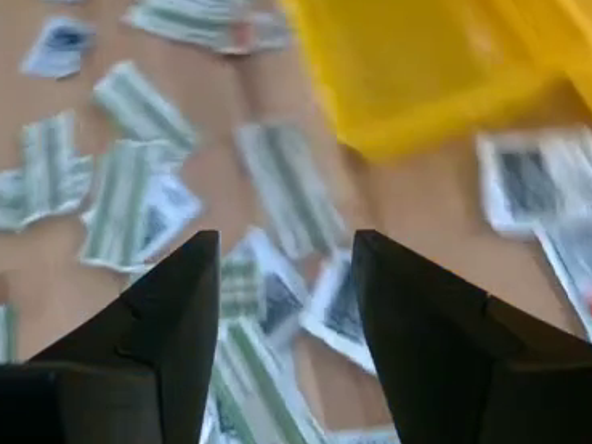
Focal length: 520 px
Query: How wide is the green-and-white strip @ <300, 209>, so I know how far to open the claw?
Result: 3.3 centimetres
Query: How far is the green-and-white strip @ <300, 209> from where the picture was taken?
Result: 27.6 centimetres
